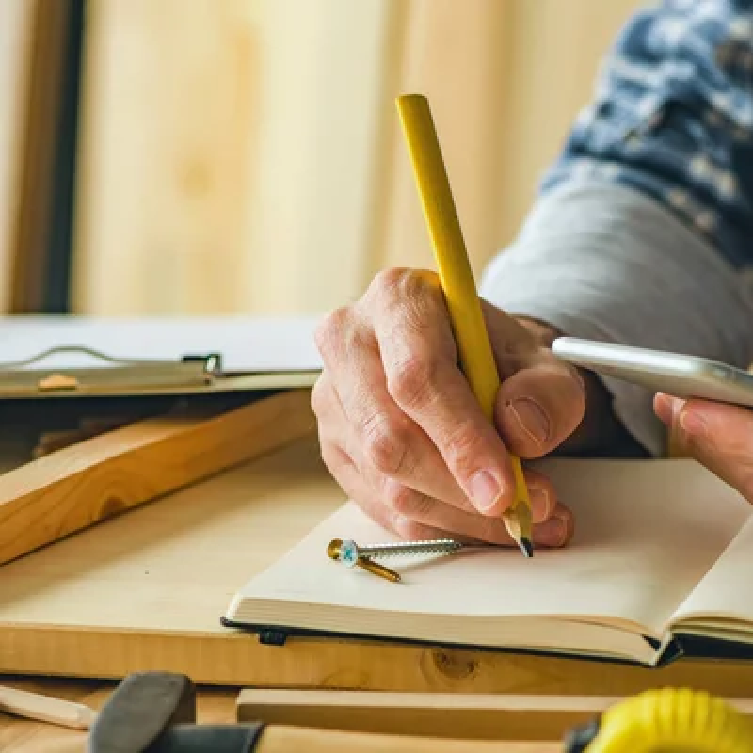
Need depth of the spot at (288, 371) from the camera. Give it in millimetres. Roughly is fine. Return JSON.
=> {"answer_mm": 1105}
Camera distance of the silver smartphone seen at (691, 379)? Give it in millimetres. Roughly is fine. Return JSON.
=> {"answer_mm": 823}
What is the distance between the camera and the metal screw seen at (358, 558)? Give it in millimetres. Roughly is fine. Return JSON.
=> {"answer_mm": 881}
